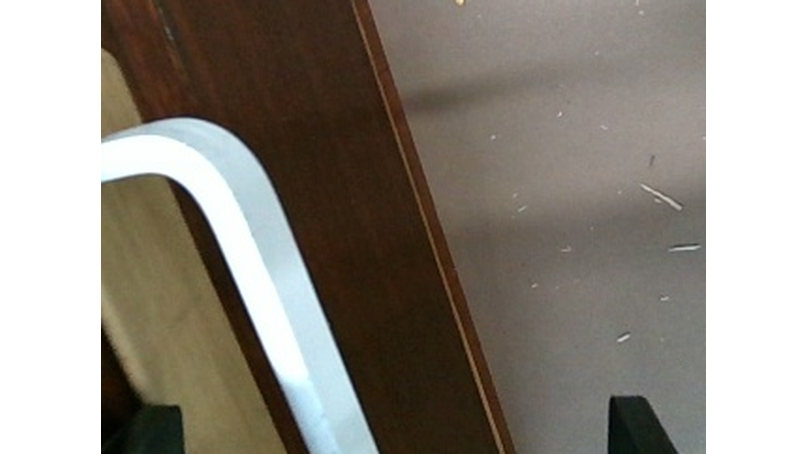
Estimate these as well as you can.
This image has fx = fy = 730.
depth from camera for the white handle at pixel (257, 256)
13.3 centimeters

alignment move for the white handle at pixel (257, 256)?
left: 2.3 centimeters; up: 4.5 centimeters

